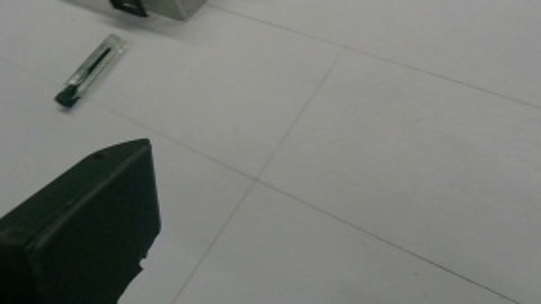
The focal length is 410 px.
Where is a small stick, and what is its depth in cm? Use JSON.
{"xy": [92, 71], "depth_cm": 23.8}
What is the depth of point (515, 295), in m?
0.157
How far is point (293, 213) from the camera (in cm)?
18.3
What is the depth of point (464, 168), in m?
0.188
